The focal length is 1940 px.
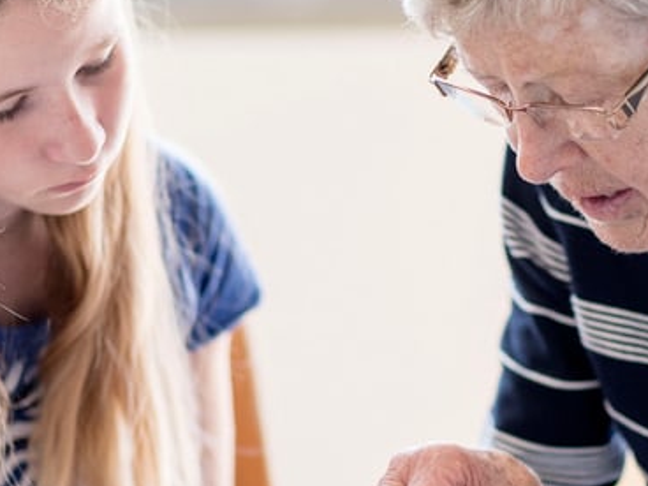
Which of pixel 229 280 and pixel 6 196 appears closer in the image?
pixel 6 196

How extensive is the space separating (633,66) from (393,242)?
176cm

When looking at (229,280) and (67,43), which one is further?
(229,280)

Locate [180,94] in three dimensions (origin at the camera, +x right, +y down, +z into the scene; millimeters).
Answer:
(-232, -241, 3167)

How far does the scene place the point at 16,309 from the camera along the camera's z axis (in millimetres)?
1914

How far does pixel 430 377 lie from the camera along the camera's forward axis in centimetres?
317

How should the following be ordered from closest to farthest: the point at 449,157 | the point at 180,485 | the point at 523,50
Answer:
the point at 523,50 → the point at 180,485 → the point at 449,157

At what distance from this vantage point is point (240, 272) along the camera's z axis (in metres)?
2.12

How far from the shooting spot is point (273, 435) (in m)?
3.20

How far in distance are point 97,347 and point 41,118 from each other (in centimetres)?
30

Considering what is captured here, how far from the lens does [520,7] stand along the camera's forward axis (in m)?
1.37

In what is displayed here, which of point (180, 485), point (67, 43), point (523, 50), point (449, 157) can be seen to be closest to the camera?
point (523, 50)

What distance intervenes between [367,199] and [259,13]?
0.35 meters

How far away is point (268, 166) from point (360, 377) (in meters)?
0.38

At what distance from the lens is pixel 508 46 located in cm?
140

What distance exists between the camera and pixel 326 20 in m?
3.16

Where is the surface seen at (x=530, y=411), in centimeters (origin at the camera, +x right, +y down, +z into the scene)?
(19, 15, 176)

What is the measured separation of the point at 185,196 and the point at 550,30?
0.76 meters

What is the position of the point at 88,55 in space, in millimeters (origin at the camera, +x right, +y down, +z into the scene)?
(-202, -162, 1691)

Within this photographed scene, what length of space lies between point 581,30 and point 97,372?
0.72 meters

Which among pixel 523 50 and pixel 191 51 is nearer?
pixel 523 50

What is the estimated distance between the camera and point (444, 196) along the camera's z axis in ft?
10.3

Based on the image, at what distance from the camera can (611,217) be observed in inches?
60.6
